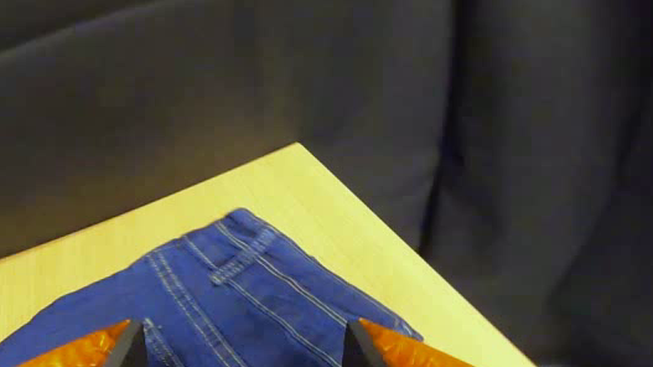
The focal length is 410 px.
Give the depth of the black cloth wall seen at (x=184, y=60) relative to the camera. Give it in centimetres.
24.3 centimetres

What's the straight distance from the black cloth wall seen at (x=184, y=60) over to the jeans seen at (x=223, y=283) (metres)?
0.168 metres

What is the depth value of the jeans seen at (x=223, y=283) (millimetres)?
227 millimetres

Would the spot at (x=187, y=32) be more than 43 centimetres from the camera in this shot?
nope

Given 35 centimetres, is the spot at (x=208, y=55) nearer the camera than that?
yep

